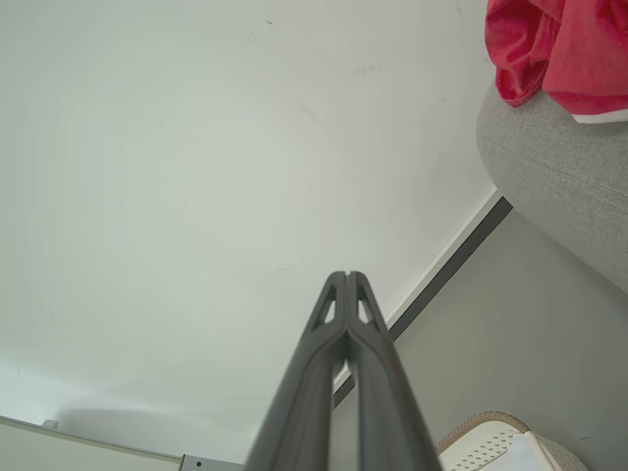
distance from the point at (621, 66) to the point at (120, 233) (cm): 73.8
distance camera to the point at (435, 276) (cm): 69.1
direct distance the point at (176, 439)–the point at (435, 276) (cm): 89.5
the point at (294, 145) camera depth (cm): 56.9
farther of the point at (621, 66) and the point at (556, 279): point at (556, 279)
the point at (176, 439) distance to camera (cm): 96.1
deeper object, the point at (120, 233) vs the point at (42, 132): point at (120, 233)
